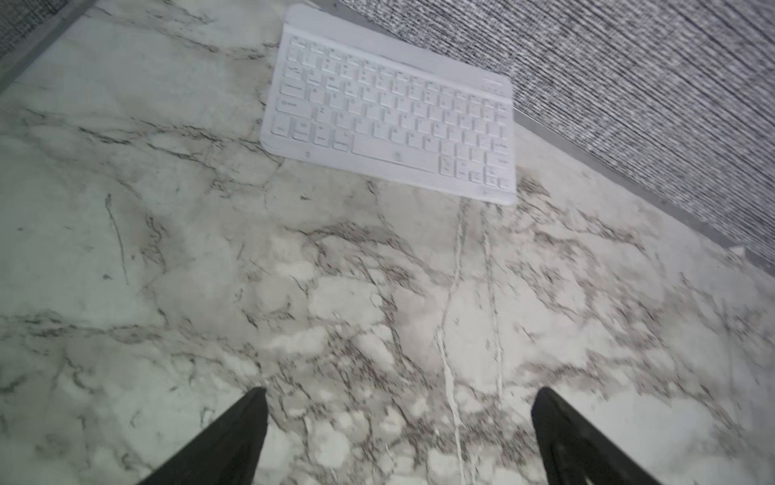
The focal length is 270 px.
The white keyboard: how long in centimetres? 24.9 cm.
